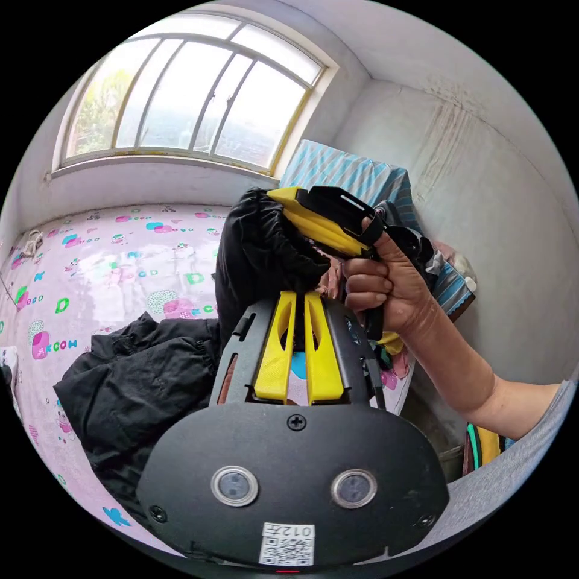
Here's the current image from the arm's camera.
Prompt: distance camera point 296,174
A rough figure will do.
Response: 5 feet

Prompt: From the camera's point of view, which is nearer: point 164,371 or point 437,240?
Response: point 164,371

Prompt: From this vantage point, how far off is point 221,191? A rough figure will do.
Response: 5 feet

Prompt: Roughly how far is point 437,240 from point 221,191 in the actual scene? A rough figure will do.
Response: 7 feet

